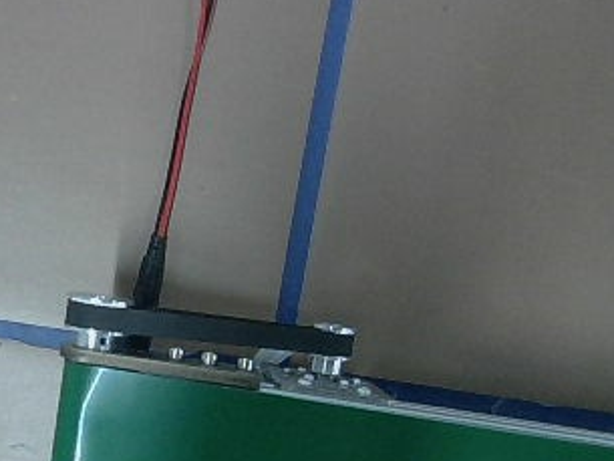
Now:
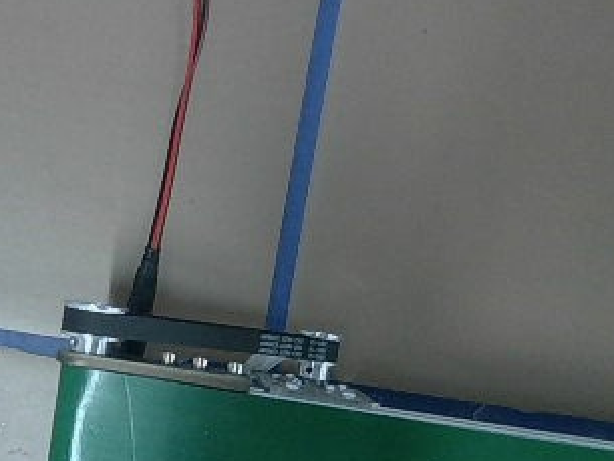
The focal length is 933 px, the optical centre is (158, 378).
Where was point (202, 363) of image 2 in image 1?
[210, 358]
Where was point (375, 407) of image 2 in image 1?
[388, 404]
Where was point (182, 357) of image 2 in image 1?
[189, 352]
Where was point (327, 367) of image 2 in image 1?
[340, 361]
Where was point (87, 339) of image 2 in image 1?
[91, 333]
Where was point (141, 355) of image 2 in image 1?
[147, 350]
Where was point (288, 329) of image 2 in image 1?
[300, 321]
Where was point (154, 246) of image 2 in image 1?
[160, 235]
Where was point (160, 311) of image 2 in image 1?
[166, 303]
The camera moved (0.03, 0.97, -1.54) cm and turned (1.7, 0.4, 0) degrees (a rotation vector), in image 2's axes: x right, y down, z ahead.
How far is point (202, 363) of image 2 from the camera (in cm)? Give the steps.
Same point in image 1: (210, 358)
Lens distortion: small
Corrected for the turn = (210, 358) rotated by (-1.7, -0.4, 0) degrees = (203, 386)
Disparity in y = 386 - 363 = 23 px
Pixels from centre = 386 - 378 = 8 px
Depth = (focal length * move down - pixels from centre * move ahead) / disparity = (933 * 0.97 - 8 * (-1.54)) / 23 = (905.01 - (-12.32)) / 23 = 917.33 / 23 = 39.9 cm
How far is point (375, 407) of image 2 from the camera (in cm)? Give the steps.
Same point in image 1: (388, 404)
Lens distortion: small
Corrected for the turn = (388, 404) rotated by (-1.7, -0.4, 0) degrees = (381, 432)
Disparity in y = 432 - 407 = 25 px
Pixels from centre = 432 - 378 = 54 px
Depth = (focal length * move down - pixels from centre * move ahead) / disparity = (933 * 0.97 - 54 * (-1.54)) / 25 = (905.01 - (-83.16)) / 25 = 988.17 / 25 = 39.5 cm
